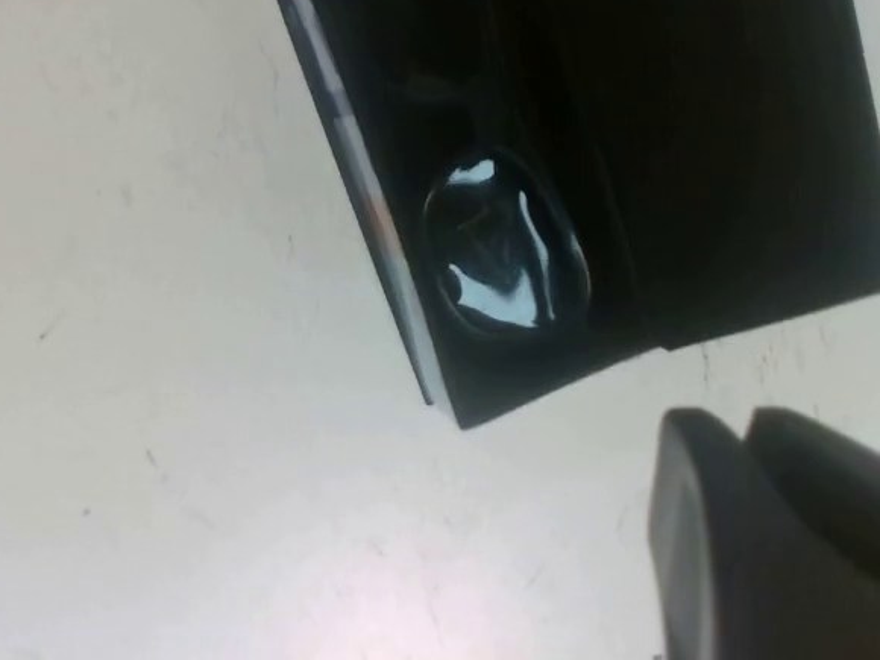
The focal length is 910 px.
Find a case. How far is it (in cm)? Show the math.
Pixel: (729, 114)
Edges: (344, 185), (854, 16)
Size in pixels = sqrt((854 - 344)^2 + (185 - 16)^2) = 537 px
Real size: about 14.1 cm
Depth = focal length * real size / size in pixels = 910 * 14.1 / 537 = 23.9 cm
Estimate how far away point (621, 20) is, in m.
0.24
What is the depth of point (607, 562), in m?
0.31
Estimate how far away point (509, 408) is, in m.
0.25
